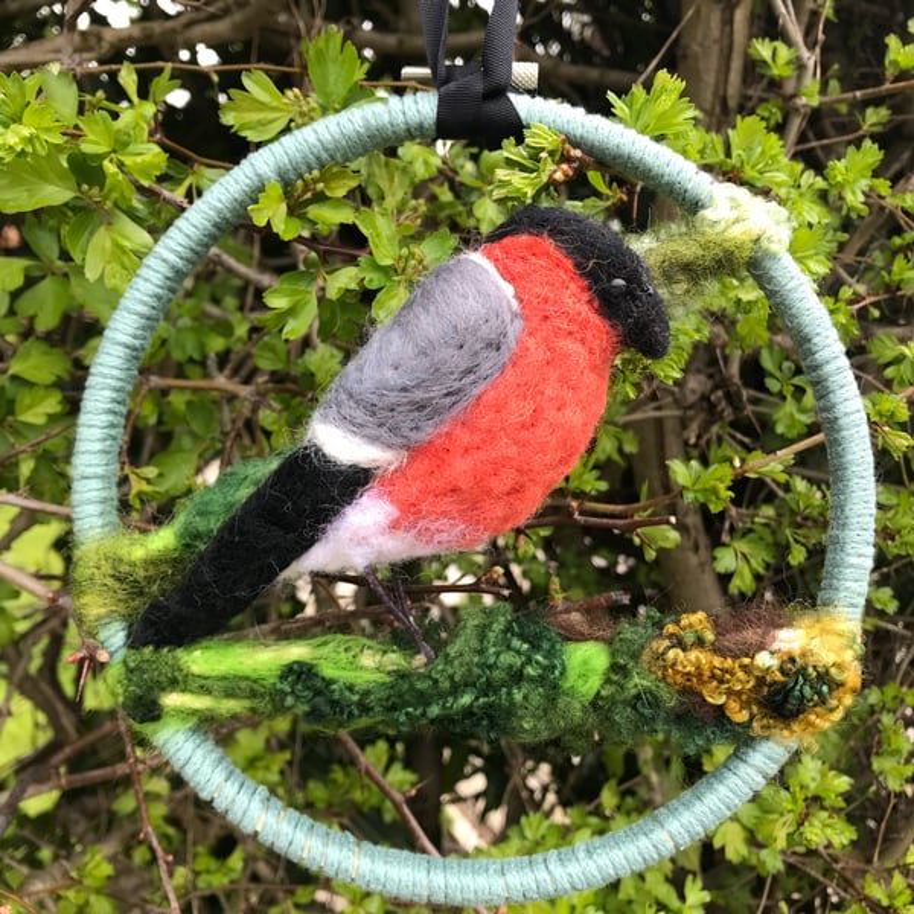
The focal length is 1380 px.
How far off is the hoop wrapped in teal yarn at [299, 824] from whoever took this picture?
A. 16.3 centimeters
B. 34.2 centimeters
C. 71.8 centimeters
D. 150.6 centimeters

B.

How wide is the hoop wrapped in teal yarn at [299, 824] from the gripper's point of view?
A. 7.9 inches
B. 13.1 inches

A.

